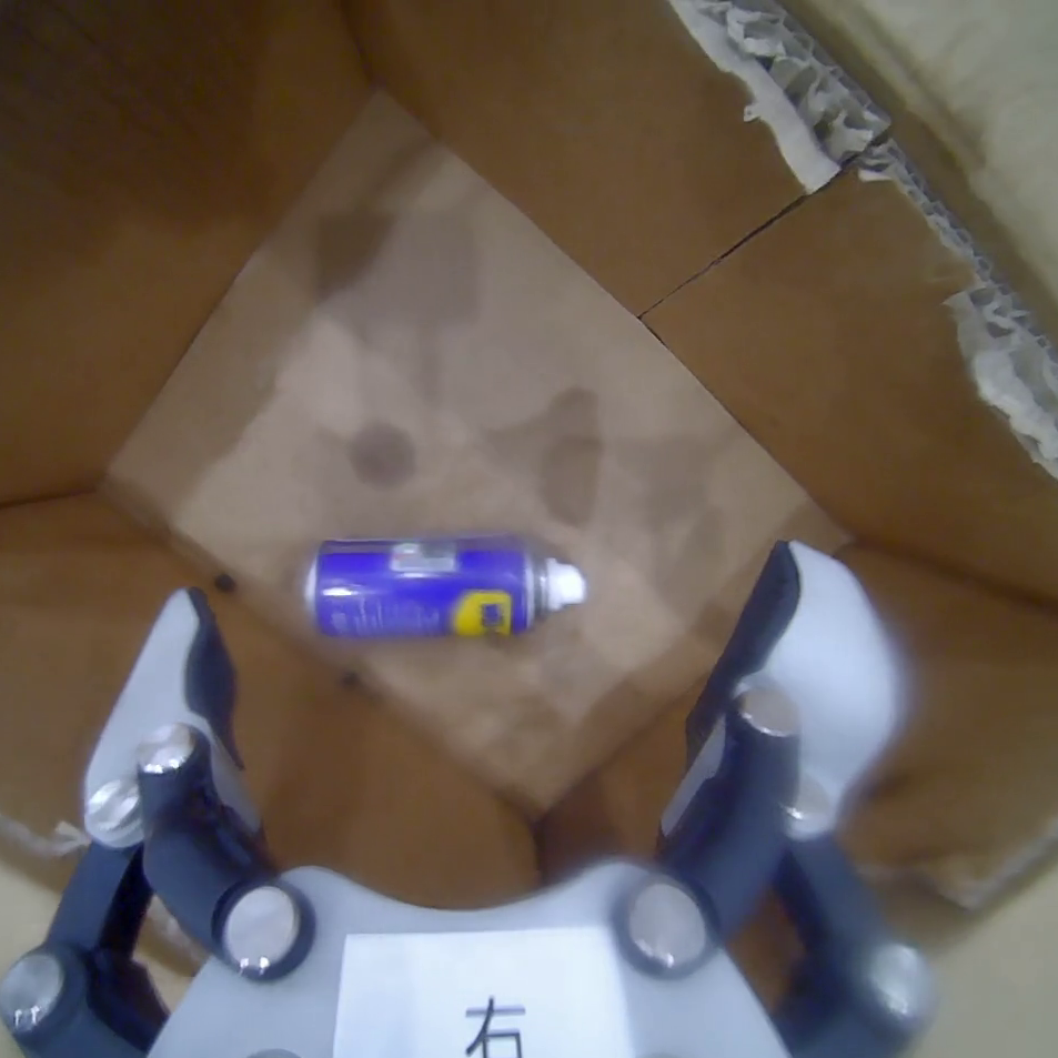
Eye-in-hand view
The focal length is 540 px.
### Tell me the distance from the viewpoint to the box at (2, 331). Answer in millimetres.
147 mm.

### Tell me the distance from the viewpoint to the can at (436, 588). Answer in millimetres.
219 mm.

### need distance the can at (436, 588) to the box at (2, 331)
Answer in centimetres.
16.0 cm.

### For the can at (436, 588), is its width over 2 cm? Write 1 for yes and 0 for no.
1

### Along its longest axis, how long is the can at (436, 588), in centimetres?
12.1 cm.

